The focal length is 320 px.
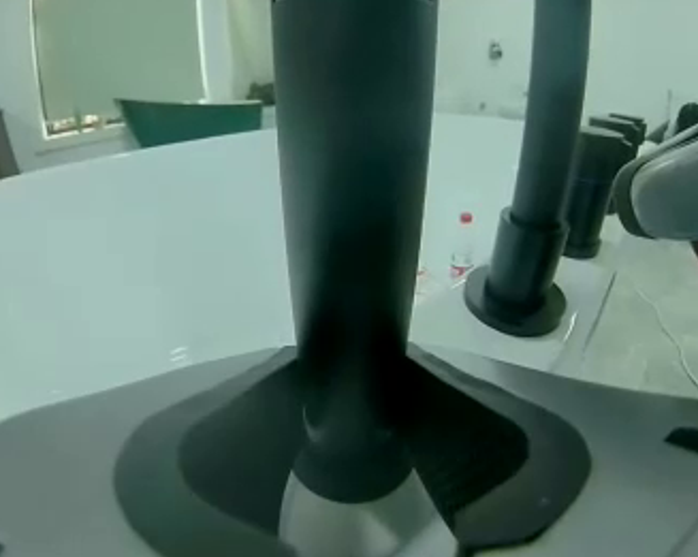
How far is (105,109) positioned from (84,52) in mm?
571

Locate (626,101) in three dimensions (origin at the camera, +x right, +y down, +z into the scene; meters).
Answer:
(3.066, -1.667, 2.487)

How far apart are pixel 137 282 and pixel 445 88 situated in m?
4.745

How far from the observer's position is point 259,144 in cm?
67.2

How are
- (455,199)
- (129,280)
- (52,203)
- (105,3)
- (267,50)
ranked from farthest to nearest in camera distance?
(267,50) > (105,3) > (455,199) > (129,280) > (52,203)

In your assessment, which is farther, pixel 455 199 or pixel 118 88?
pixel 118 88

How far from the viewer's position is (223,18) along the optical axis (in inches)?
91.41

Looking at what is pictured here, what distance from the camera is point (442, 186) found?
0.960 meters

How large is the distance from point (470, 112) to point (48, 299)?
4.738 meters

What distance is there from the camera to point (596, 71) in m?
2.539

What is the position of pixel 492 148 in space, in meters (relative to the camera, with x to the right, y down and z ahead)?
(0.425, -0.360, 0.840)

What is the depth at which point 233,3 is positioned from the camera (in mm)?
2298

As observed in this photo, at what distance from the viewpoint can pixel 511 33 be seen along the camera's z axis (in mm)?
2950

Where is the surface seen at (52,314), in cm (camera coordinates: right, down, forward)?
(-57.4, 11.2, 51.5)

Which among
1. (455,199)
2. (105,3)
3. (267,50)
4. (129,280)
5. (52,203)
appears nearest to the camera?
(52,203)

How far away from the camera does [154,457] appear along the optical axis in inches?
4.78

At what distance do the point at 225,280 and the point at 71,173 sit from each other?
0.403 m

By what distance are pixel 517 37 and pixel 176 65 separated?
3.990 m

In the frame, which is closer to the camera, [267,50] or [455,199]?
[455,199]

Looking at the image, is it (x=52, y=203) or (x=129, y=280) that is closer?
(x=52, y=203)

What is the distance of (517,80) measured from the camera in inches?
127.26

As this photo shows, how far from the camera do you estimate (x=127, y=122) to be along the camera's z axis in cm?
197.3

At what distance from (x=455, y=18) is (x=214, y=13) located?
3.218 m
